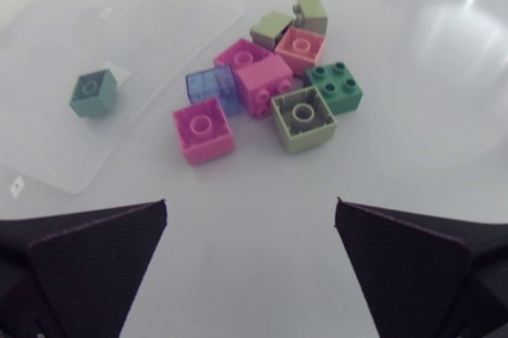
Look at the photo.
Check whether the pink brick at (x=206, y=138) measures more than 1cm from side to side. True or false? True.
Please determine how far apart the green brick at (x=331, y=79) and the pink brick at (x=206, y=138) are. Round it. 9cm.
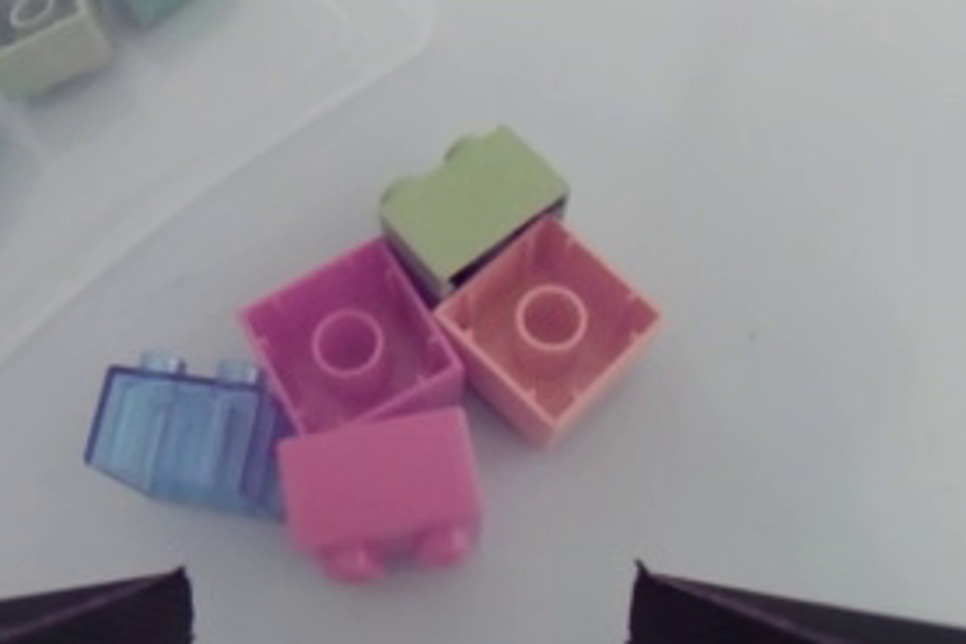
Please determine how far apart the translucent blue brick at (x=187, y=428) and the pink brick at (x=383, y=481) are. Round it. 4cm.
